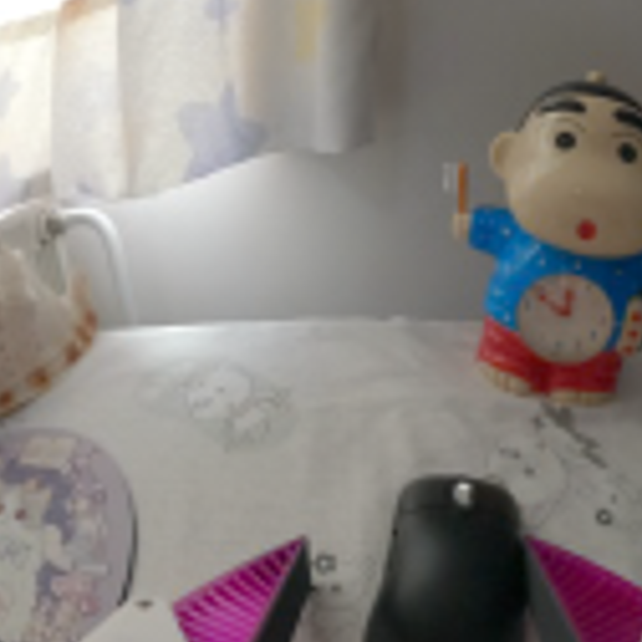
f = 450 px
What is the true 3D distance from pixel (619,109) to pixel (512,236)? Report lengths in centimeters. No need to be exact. 12 cm
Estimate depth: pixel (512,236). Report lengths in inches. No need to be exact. 11 in
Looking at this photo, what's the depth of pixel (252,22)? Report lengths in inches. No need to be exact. 18 in
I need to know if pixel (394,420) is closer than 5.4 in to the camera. No
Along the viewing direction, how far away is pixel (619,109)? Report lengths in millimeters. 191 mm
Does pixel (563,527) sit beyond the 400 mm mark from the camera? No
